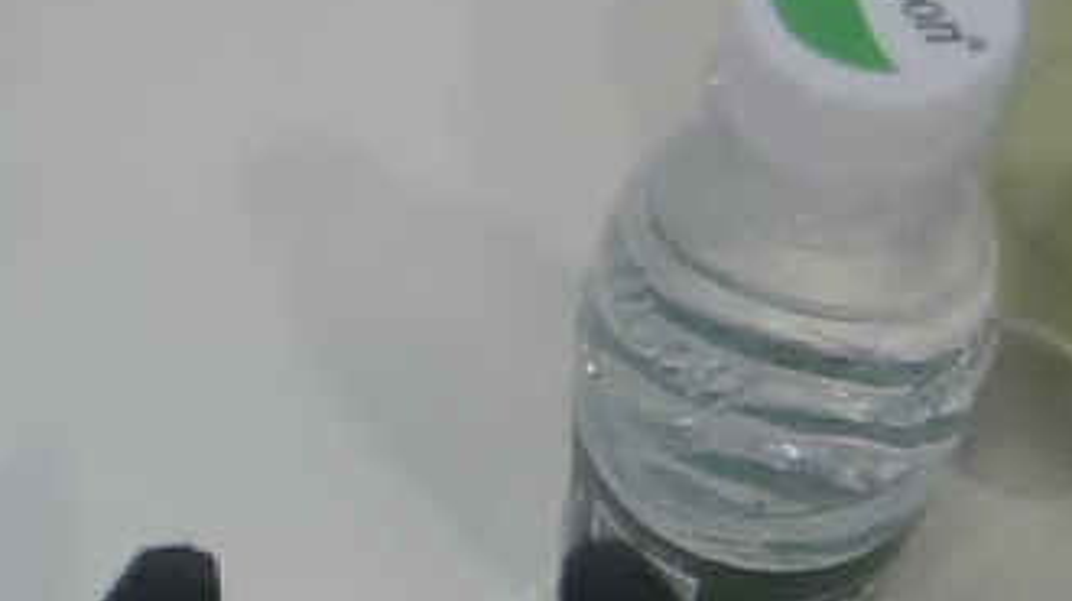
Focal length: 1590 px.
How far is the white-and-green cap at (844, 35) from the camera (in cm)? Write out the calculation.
True size ~ 2.9 cm
Edges: (743, 5), (1008, 84)
Size in pixels = sqrt((1008 - 743)**2 + (84 - 5)**2) = 277 px
Distance from the camera = focal length * true size / size in pixels = 1590 * 2.9 / 277 = 16.6 cm
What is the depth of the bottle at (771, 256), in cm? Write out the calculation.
True size ~ 5.3 cm
Edges: (629, 185), (986, 364)
Size in pixels = sqrt((986 - 629)**2 + (364 - 185)**2) = 399 px
Distance from the camera = focal length * true size / size in pixels = 1590 * 5.3 / 399 = 21.1 cm
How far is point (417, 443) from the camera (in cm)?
34.6
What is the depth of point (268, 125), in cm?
40.0
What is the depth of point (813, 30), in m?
0.173
